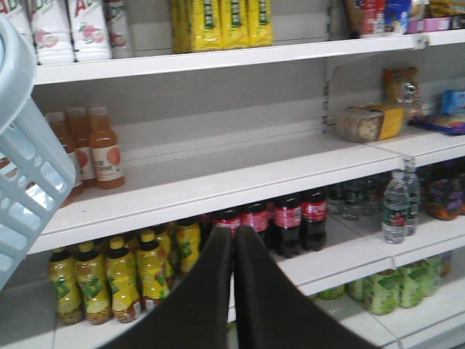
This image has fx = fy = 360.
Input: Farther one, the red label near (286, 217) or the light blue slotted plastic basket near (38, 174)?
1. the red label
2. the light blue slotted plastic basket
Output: 1
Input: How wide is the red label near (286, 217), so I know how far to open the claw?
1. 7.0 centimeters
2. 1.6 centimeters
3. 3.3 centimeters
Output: 1
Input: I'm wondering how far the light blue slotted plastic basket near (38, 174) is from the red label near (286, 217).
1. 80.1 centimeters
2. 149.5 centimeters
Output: 1
